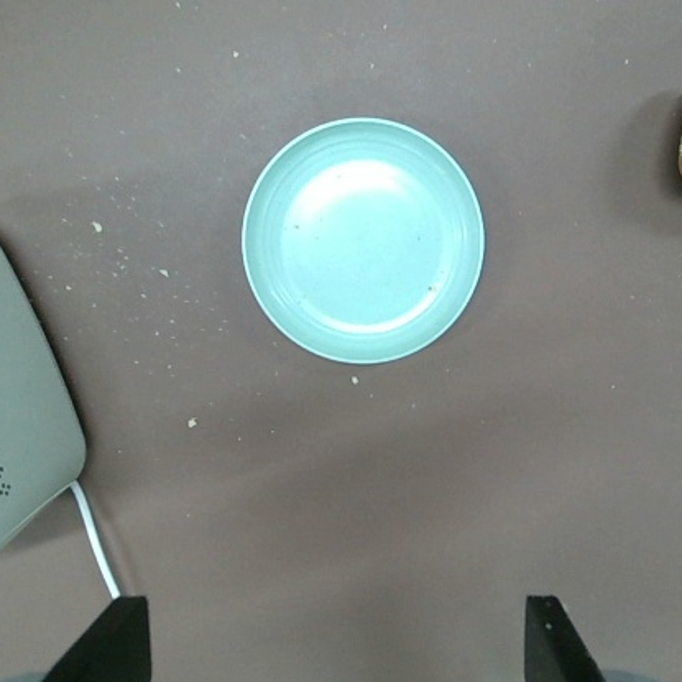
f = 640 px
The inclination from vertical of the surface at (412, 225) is 86°.
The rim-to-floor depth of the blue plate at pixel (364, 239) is 1.7 cm.
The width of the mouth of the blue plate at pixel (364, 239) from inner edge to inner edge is 18.6 cm.
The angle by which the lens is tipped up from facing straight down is 10°.
